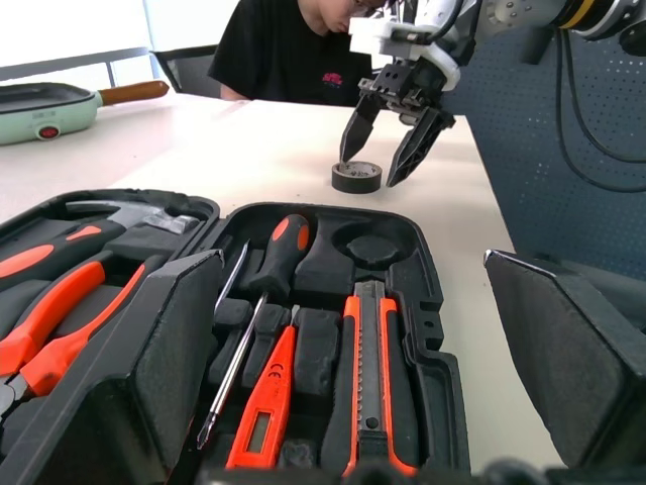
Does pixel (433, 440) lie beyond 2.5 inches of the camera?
Yes

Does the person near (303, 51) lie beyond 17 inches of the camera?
Yes

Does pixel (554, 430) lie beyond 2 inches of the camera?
Yes

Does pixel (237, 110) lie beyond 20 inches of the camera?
Yes

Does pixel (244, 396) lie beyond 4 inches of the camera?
Yes

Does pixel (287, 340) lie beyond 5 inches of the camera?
Yes

